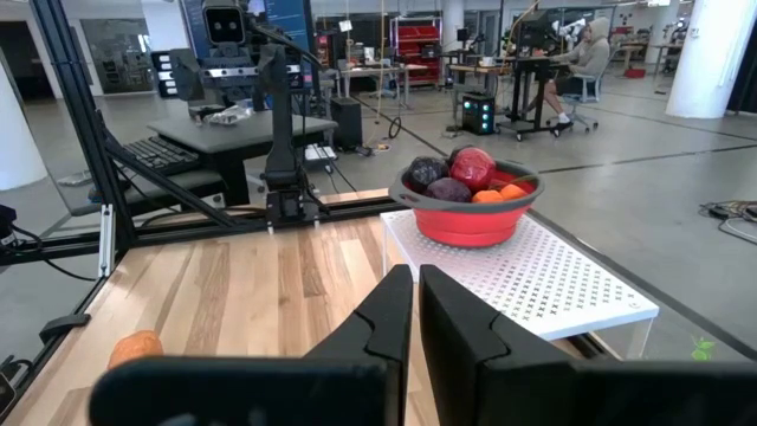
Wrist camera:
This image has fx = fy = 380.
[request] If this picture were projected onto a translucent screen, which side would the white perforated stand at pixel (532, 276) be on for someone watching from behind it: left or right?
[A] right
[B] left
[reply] [B]
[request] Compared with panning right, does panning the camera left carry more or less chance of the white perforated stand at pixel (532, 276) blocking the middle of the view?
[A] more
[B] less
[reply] [B]
